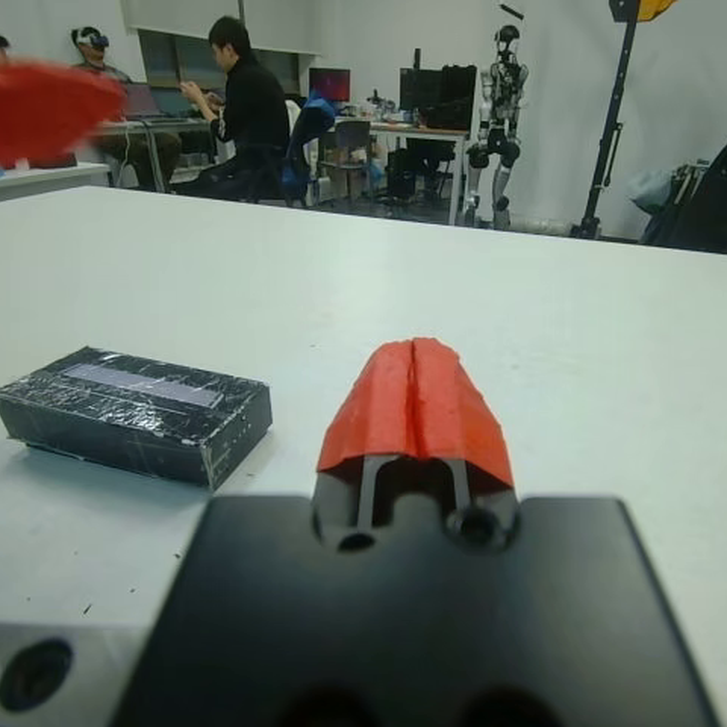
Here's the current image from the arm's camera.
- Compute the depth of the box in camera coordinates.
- The box lies at roughly 0.202 m from the camera.
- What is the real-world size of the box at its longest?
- Lengthwise, the box comes in at around 0.120 m.
